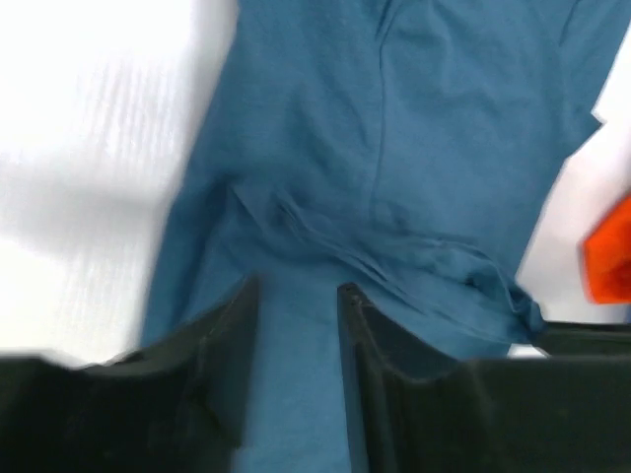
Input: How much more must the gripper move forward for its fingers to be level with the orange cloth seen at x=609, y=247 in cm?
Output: 14.6
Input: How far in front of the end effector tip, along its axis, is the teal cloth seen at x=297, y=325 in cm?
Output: 1.9
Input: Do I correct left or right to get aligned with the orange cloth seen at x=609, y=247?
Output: right
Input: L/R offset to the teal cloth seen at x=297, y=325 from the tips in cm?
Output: 0.5 to the left
